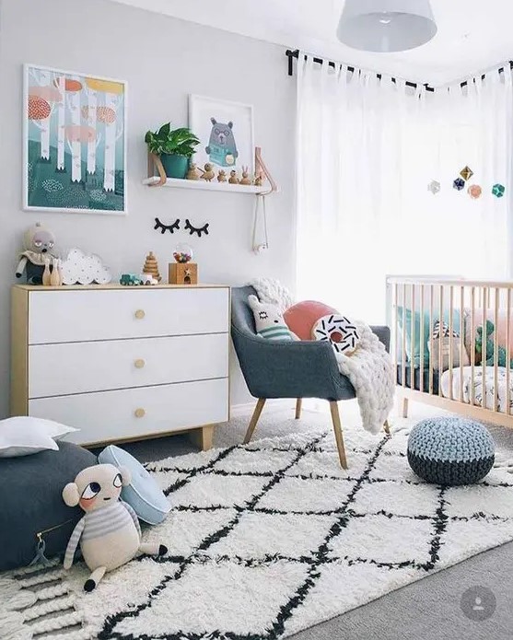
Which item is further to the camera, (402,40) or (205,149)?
(205,149)

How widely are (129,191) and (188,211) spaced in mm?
350

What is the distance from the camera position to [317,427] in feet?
10.6

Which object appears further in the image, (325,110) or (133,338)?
(325,110)

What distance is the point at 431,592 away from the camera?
5.23ft

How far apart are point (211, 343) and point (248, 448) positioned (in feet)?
1.69

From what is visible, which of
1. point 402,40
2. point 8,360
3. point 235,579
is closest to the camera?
point 235,579

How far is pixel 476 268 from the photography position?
404cm

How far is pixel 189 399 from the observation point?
2.79 meters

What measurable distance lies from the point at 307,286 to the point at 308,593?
7.68ft

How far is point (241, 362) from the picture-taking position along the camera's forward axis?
291 centimetres

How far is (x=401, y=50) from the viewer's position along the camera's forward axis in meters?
2.40

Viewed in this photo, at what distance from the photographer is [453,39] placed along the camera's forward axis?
141 inches

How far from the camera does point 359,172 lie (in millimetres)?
3887

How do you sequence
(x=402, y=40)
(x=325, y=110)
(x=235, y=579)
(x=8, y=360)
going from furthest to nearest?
(x=325, y=110), (x=8, y=360), (x=402, y=40), (x=235, y=579)

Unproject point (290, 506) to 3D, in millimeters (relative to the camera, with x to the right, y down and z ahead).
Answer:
(120, 660, 2162)

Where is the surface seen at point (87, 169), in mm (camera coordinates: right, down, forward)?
(-812, -720, 2936)

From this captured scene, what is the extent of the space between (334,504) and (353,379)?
61 centimetres

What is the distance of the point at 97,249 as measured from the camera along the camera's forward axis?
3.01m

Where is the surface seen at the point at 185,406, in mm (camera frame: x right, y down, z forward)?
(-322, 393, 2781)

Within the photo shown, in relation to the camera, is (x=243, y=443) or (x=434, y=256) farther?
(x=434, y=256)

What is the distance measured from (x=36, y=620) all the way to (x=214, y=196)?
7.78 feet

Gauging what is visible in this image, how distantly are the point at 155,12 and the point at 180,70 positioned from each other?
0.30 m
